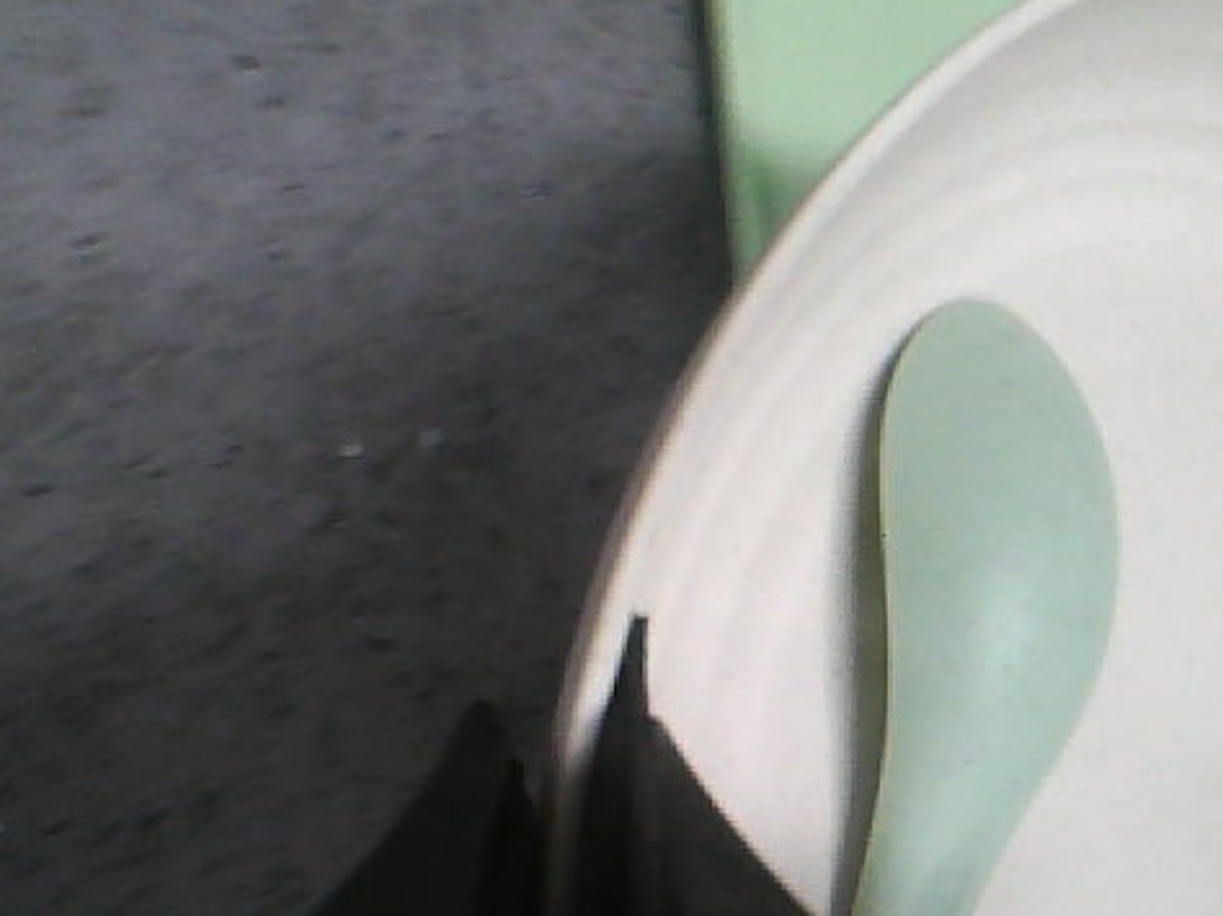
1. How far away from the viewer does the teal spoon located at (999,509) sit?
approximately 0.176m
